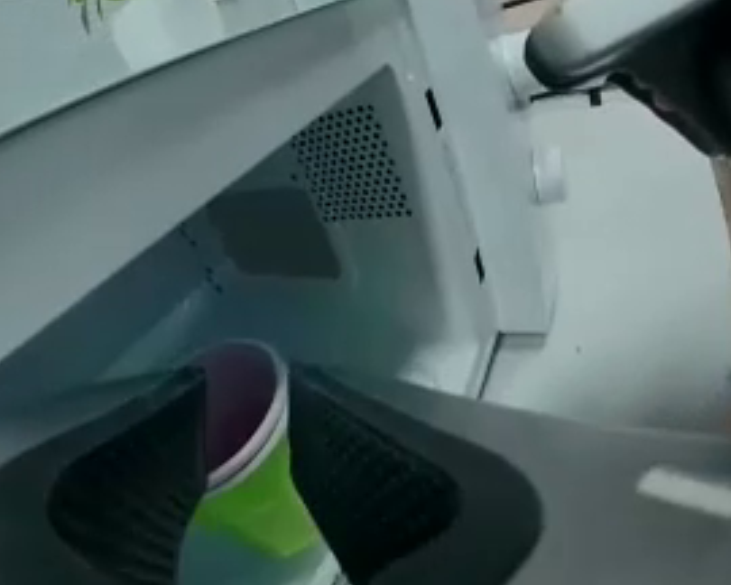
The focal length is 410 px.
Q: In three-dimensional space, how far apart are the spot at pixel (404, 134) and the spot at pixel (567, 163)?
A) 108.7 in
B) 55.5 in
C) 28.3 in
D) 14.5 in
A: D
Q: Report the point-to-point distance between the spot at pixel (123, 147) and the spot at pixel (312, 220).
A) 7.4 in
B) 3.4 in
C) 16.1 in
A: A
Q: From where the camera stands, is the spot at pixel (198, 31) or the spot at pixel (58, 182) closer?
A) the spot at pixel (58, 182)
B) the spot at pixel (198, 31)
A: A
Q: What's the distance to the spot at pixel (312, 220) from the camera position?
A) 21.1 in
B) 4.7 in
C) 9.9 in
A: C
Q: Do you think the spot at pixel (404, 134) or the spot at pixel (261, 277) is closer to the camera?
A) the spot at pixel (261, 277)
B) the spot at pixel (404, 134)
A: B
